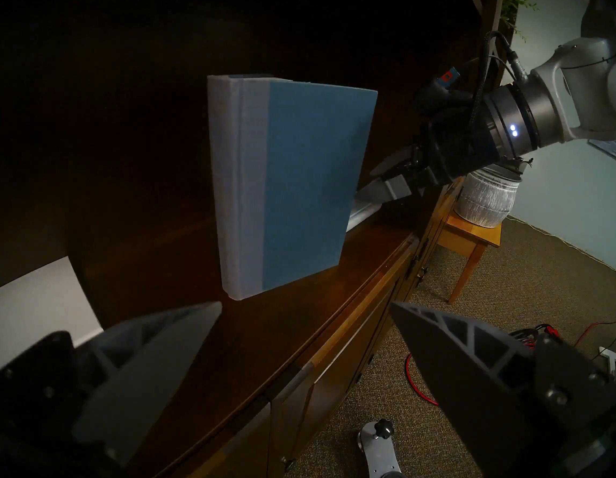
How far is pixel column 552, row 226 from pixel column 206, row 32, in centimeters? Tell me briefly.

335.0 cm or so.

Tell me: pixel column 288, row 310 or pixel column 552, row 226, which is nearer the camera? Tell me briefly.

The closer one is pixel column 288, row 310.

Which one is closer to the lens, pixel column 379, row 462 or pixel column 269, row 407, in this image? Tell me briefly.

Closer: pixel column 269, row 407

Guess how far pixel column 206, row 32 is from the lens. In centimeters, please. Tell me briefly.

The depth is 30.3 cm.

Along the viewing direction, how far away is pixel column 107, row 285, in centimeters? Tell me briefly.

Depth: 30.3 cm.

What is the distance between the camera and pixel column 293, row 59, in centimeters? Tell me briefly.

Roughly 44.0 cm.

